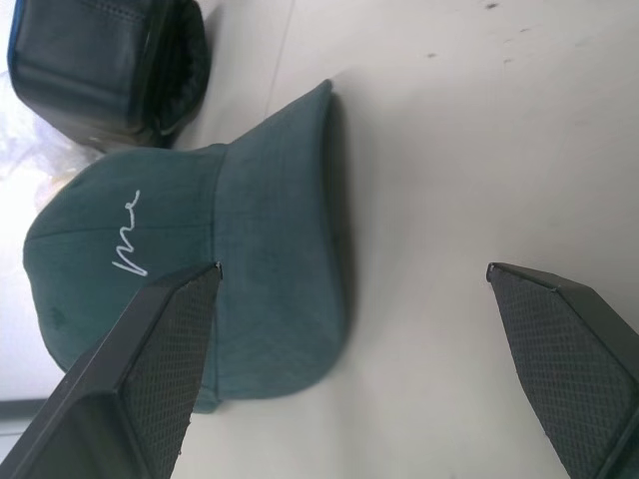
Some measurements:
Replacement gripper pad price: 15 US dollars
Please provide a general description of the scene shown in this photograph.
A dark green cap with white cursive stitching lies on a pale, smooth surface, beside a black, leather-like object. Two dark gripper fingers with textured inner faces extend into view from the lower left and lower right. A few small dark specks are visible on the surface near the top.

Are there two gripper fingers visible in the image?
Yes, two gripper fingers are visible.

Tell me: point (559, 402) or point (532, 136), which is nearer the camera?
point (559, 402)

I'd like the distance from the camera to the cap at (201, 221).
roughly 20.4 cm

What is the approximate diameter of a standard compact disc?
A standard compact disc is approximately 12 centimetres in diameter.

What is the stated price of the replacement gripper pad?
15 US dollars

